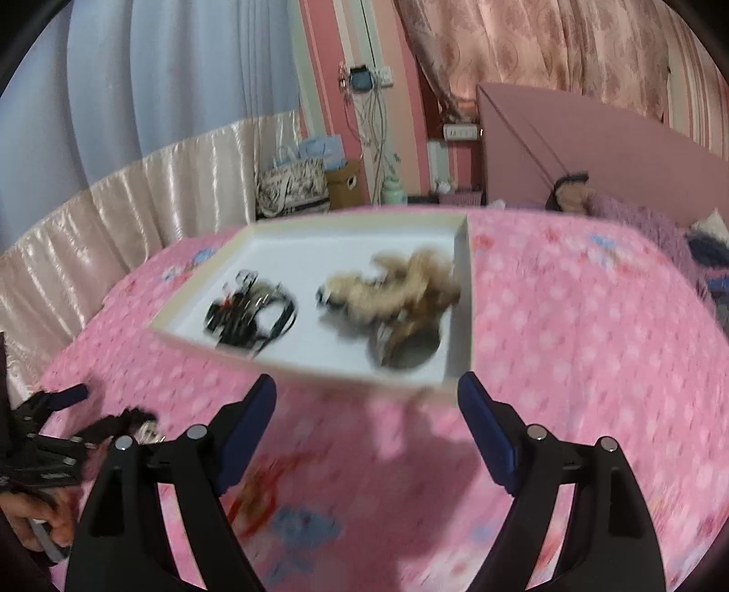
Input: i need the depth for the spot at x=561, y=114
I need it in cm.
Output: 73.4 cm.
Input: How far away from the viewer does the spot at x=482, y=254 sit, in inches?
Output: 11.7 in.
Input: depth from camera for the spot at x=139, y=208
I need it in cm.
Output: 46.1 cm.
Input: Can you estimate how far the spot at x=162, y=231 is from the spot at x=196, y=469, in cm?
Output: 74.3 cm.
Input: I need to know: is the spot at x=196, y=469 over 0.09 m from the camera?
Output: No.
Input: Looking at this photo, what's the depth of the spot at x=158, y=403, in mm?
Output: 202 mm.
